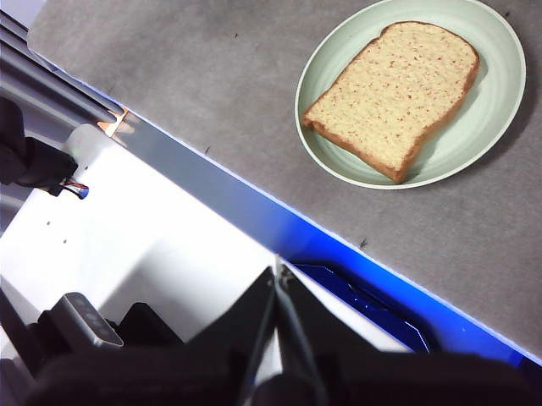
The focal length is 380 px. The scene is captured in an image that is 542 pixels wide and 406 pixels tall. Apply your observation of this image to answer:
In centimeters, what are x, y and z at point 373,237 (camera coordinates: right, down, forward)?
(8.5, 3.2, 33.9)

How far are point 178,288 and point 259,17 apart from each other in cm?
33.7

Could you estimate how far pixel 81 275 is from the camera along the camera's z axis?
468 millimetres

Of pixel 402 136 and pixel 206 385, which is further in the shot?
pixel 402 136

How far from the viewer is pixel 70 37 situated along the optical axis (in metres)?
0.64

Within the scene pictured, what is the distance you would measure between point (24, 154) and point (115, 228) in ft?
0.43

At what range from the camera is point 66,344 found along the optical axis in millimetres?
314

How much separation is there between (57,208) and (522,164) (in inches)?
21.29

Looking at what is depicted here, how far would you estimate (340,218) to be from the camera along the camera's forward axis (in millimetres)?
357

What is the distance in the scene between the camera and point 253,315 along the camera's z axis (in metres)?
0.09

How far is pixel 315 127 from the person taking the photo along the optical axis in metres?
0.37

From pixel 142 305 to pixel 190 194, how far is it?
13.2 centimetres

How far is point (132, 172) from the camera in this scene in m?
0.48

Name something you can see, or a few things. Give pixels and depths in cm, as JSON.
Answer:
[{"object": "plate", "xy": [500, 76], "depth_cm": 32.6}]

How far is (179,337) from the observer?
1.278ft

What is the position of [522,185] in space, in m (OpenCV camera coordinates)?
(0.191, -0.013, 0.301)

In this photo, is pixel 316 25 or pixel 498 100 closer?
pixel 498 100

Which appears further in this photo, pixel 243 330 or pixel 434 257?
pixel 434 257
